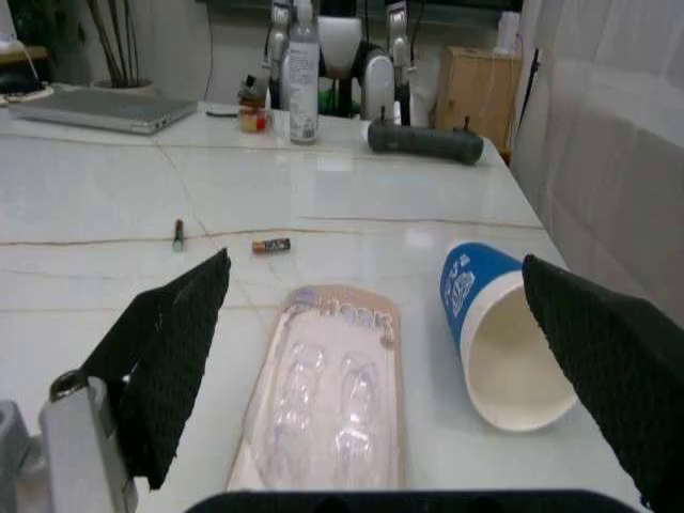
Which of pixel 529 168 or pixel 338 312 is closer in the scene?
pixel 338 312

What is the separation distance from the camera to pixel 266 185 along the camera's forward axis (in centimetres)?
52.8

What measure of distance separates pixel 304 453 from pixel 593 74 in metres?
1.680

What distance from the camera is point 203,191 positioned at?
505mm

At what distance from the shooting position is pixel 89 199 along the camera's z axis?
1.534 feet

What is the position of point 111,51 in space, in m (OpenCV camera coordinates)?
(-1.494, -1.010, 2.296)

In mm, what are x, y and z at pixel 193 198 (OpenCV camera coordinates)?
(-201, -60, 487)

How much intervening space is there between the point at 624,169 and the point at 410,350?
129.4 cm

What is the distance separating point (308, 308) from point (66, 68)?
10.515 ft

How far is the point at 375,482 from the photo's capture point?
21.3 centimetres

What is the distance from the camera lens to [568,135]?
1517 millimetres

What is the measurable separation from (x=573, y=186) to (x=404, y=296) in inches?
57.40

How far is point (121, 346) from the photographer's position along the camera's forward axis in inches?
2.96

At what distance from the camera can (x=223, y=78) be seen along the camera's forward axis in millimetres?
2482

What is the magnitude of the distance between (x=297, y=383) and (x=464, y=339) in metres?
0.125

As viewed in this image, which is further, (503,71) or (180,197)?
(503,71)

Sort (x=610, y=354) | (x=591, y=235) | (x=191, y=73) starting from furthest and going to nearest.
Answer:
1. (x=191, y=73)
2. (x=591, y=235)
3. (x=610, y=354)

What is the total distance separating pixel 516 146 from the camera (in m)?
2.035

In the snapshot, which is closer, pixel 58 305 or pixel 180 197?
pixel 58 305

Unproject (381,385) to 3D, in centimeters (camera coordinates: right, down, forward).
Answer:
(3.4, 7.6, 26.9)

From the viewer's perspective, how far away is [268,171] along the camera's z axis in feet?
1.876

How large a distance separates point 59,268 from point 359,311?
12.16 inches

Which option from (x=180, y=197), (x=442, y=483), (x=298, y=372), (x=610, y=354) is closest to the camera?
(x=610, y=354)
